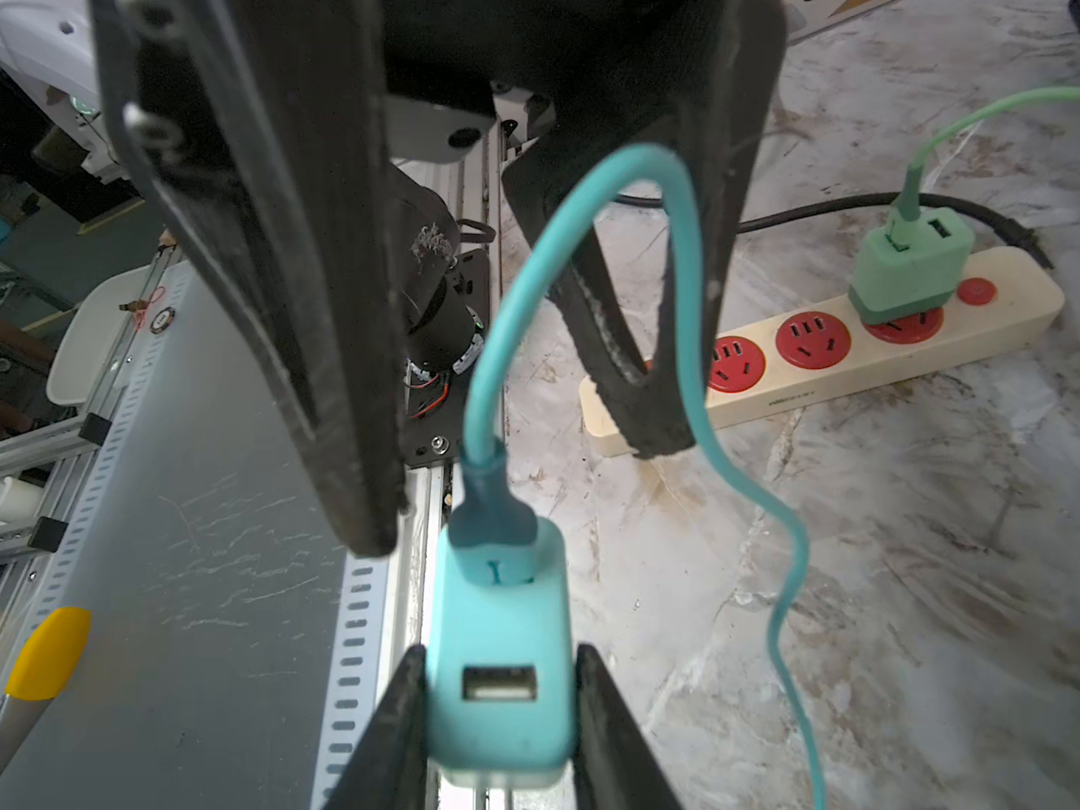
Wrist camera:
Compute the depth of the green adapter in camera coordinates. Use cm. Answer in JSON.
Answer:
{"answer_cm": 23.6}
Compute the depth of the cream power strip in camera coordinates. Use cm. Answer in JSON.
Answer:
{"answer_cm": 27.9}
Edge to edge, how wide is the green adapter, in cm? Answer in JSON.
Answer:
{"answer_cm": 5.1}
